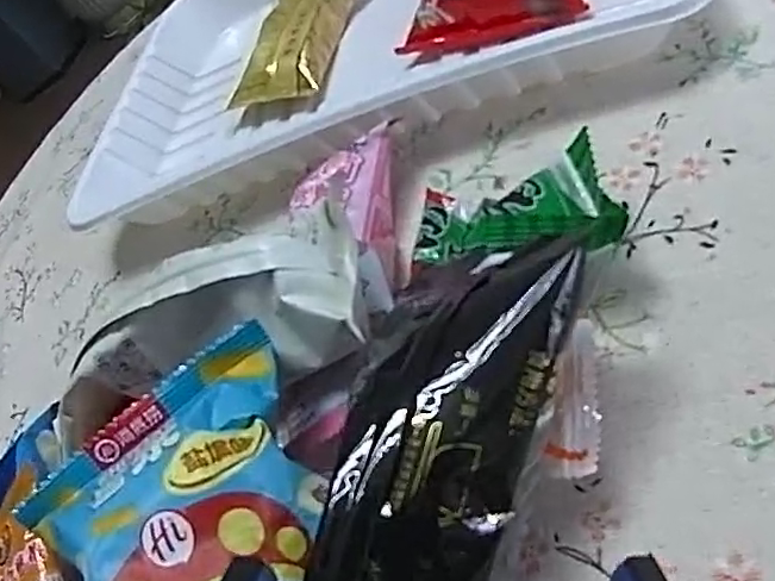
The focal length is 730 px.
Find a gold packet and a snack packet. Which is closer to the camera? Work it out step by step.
Gold packet: at (293, 57), depth ≈ 28.5 cm
Snack packet: at (564, 197), depth ≈ 16.5 cm
Depths: 16.5 < 28.5
Answer: snack packet
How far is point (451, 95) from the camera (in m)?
0.23
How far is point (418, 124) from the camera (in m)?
0.24
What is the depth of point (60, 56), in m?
2.00
